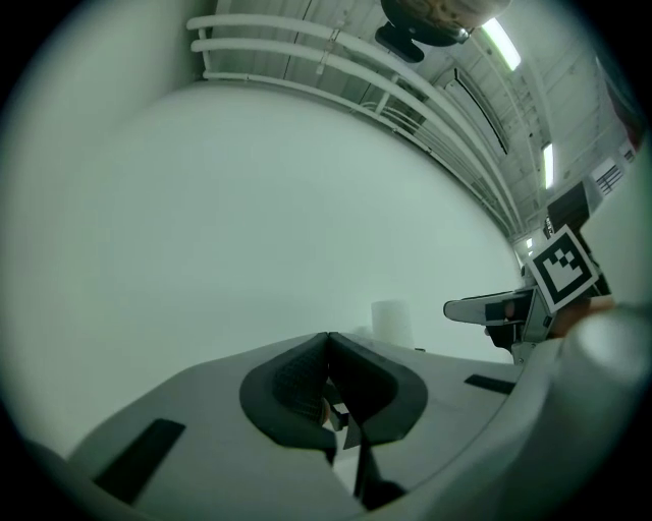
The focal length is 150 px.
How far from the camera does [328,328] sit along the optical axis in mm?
272

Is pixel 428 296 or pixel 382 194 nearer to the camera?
pixel 428 296

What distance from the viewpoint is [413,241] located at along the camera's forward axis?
0.486 metres

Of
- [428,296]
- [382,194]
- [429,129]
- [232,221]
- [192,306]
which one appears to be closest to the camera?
[192,306]

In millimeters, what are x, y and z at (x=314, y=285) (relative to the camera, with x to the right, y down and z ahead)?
(-24, 51, 296)

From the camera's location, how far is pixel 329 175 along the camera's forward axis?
1.508 feet

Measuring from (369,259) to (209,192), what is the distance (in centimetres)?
41.5

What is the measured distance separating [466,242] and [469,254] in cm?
9.1

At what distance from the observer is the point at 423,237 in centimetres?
52.5

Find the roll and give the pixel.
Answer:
(390, 320)

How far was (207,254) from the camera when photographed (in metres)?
0.240

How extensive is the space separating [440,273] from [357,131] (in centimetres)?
92.0

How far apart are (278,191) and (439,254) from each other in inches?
24.15

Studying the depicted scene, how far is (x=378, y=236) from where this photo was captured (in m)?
0.422

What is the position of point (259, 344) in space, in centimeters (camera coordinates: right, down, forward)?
(-10.9, 13.9, 21.9)

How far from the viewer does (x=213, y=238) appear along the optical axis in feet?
0.837

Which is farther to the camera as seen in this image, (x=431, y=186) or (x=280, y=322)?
(x=431, y=186)

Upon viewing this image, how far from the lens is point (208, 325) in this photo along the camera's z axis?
0.199 m
